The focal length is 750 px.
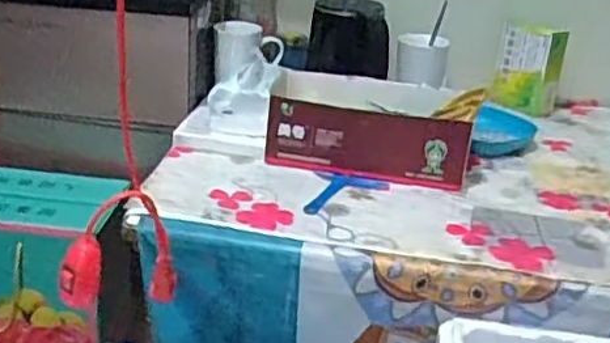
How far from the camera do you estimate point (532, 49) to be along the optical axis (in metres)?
1.222

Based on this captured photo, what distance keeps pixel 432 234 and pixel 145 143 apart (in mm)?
402

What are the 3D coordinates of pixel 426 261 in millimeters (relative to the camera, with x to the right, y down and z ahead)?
(124, 92, 791)

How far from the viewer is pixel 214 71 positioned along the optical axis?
1.103 m

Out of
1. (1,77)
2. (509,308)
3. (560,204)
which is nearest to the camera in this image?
(509,308)

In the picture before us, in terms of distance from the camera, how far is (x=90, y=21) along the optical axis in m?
0.983

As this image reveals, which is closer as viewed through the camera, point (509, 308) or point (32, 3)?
point (509, 308)

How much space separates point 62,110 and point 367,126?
1.503 feet

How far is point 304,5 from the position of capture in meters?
1.309

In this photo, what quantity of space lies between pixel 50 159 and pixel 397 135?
0.543 m

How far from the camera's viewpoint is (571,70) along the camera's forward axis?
4.123 feet

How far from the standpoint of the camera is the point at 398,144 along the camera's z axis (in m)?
0.937

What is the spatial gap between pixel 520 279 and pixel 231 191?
337 millimetres

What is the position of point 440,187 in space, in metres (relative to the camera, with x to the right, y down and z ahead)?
(0.169, 0.020, 0.956)

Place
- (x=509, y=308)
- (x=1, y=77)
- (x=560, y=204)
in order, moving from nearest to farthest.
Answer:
1. (x=509, y=308)
2. (x=560, y=204)
3. (x=1, y=77)

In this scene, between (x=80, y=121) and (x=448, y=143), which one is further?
(x=80, y=121)

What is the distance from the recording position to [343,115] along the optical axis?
920 millimetres

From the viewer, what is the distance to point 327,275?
2.623 feet

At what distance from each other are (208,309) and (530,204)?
0.403 m

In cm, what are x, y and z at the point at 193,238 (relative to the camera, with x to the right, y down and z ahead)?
(-12.1, 7.3, 80.6)

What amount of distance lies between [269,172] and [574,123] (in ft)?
1.752

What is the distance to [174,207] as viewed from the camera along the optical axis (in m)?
0.834
